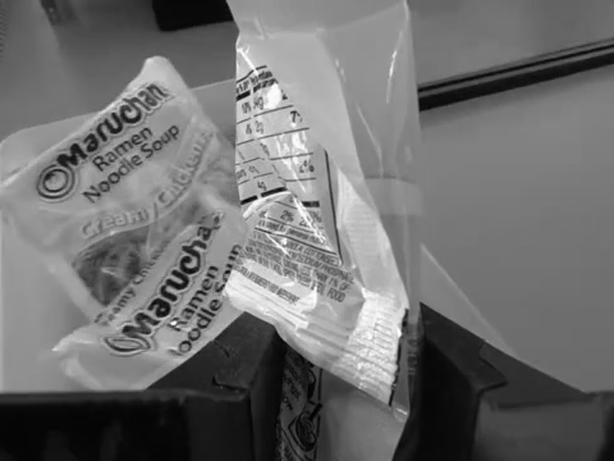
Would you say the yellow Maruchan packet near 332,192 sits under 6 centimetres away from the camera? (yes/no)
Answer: No
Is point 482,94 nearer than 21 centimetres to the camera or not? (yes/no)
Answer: No
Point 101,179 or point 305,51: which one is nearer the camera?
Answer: Point 305,51
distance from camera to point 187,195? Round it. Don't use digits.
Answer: Twenty-five centimetres
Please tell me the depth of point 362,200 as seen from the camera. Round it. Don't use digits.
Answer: Seven centimetres
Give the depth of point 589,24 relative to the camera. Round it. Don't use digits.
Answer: Two hundred fifty-two centimetres
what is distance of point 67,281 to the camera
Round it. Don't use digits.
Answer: Twenty-two centimetres
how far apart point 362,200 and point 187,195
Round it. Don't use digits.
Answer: Twenty centimetres
